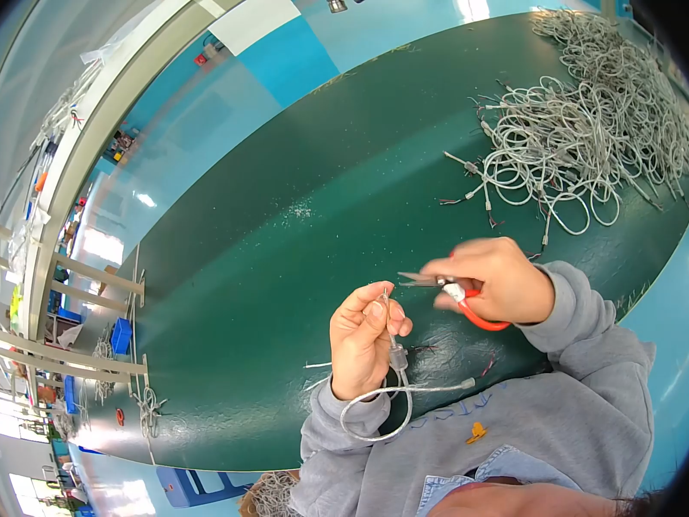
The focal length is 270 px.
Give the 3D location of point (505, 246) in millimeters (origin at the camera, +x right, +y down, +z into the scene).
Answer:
(141, -12, 199)

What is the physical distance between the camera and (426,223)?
1.525 feet

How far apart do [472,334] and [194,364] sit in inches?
25.70

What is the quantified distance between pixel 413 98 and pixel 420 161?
0.738 ft

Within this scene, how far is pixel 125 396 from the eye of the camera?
699 mm

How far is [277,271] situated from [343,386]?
362 millimetres

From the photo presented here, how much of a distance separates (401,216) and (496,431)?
39.4 centimetres

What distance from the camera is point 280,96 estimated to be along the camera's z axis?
65.63 inches

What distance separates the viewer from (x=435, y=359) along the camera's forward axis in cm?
37.8

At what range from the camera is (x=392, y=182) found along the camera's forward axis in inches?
20.68

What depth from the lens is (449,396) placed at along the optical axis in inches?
13.82

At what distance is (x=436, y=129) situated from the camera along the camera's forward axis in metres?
0.525

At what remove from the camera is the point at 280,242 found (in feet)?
1.928

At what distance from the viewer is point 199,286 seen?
2.178ft

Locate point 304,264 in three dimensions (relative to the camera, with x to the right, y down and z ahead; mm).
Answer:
(-81, 12, 539)

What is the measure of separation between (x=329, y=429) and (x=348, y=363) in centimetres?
10.7

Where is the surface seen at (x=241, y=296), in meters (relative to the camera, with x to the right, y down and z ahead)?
(-0.239, 0.087, 0.581)

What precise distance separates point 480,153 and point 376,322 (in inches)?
17.10
